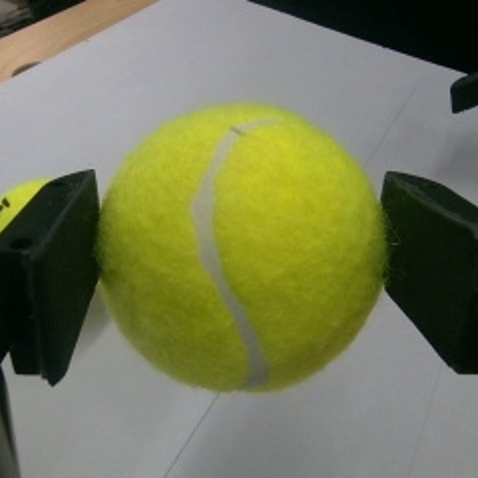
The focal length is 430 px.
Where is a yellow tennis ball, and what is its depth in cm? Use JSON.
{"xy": [241, 247], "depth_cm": 8.5}
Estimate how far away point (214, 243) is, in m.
0.086
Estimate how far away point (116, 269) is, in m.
0.098
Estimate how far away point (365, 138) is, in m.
0.360
